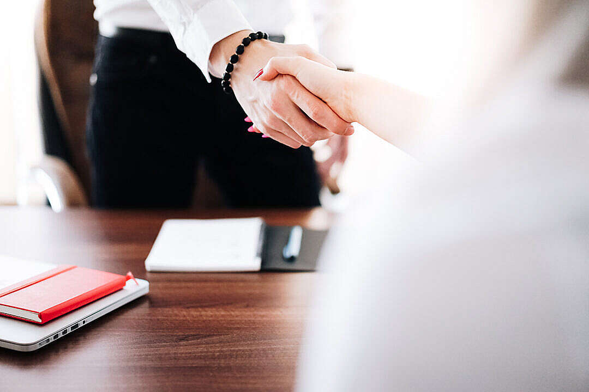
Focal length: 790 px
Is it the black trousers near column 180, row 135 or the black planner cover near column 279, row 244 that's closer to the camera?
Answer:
It's the black planner cover.
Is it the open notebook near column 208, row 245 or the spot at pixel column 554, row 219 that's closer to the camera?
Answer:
It's the spot at pixel column 554, row 219.
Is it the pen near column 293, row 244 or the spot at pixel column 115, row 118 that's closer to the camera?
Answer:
It's the pen near column 293, row 244.
